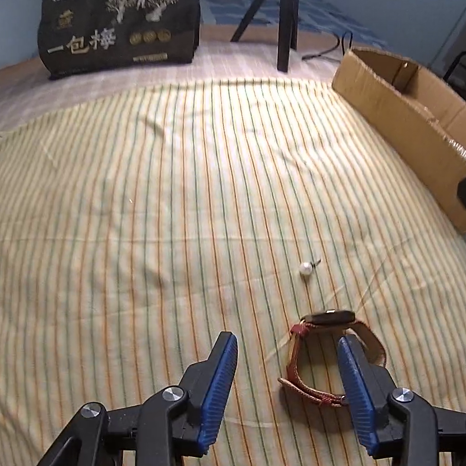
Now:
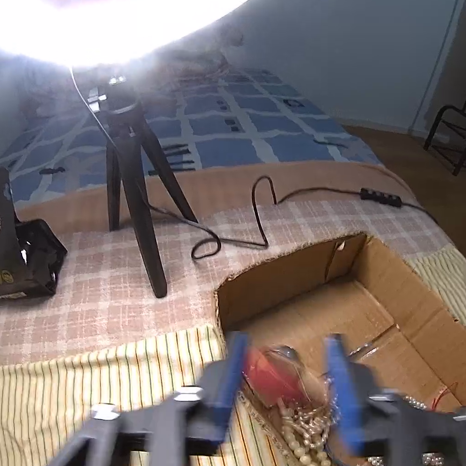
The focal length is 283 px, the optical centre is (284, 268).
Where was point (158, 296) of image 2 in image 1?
[282, 70]
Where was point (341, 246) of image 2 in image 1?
[405, 65]
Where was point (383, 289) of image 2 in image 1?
[427, 98]
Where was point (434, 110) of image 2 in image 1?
[453, 55]
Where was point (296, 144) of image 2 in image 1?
[349, 36]
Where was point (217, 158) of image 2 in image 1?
hidden
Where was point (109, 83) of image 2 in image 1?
out of view
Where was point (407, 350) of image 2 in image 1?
[445, 133]
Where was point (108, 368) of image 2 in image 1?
[259, 86]
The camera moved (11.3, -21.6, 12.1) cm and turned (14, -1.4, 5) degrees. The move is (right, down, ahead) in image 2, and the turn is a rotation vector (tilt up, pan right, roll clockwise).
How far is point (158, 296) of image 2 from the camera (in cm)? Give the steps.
Match in image 1: (282, 70)
Lens distortion: too large to triangulate
Depth by eye ≈ 25.9 cm
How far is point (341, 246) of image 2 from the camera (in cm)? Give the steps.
Match in image 1: (405, 65)
Lens distortion: too large to triangulate
Depth by eye ≈ 25.7 cm
